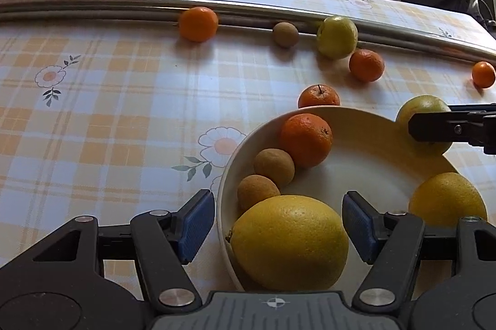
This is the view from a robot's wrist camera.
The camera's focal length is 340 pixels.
The breadth of the small orange at [198, 22] is about 4 cm.
Checking the small orange at [198, 22] against the lemon at [446, 198], the farther from the camera turns out to be the small orange.
The plate at [367, 161] appears at a camera distance of 27 cm.
